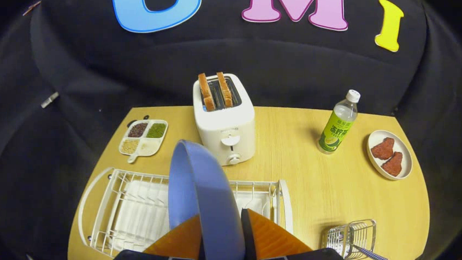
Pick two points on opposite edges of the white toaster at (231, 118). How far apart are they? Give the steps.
True size ≈ 11.5 cm
Edges: (196, 123), (254, 116)
Apparent size = √((254 − 196)² + (123 − 116)²) = 58 px
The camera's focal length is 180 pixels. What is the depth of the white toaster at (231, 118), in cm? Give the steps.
Depth = focal length × true size / apparent size = 180 × 11.5 / 58 = 35.7 cm
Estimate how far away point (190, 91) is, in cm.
63.4
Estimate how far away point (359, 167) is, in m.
0.394
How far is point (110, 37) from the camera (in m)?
0.411
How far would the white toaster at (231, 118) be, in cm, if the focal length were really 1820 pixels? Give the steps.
Depth = focal length × true size / apparent size = 1820 × 11.5 / 58 = 360.9 cm
